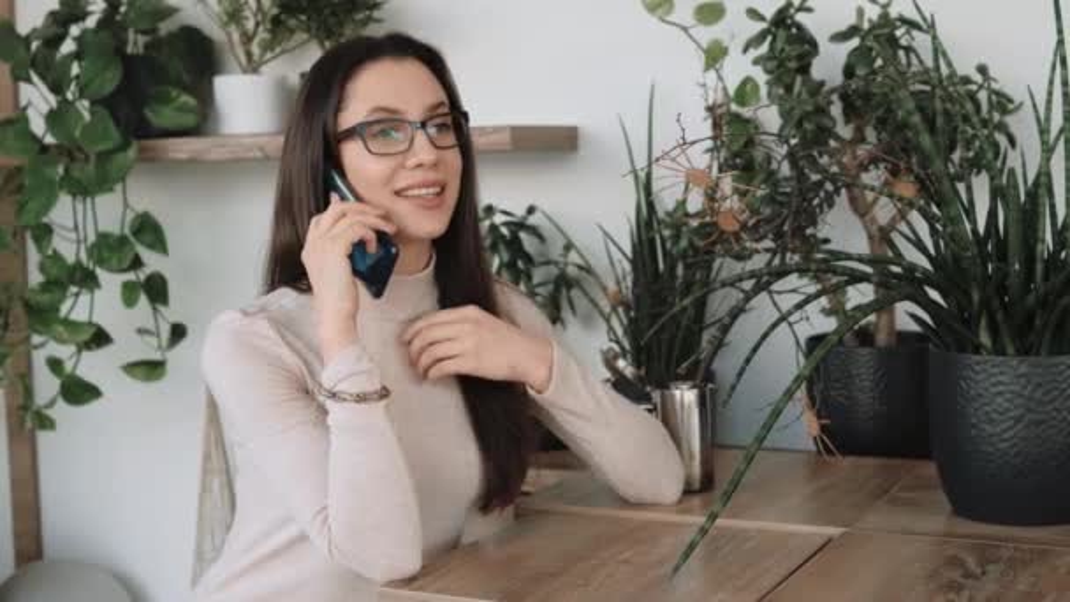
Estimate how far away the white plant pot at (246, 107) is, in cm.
254.5
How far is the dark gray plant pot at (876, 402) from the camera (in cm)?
198.5
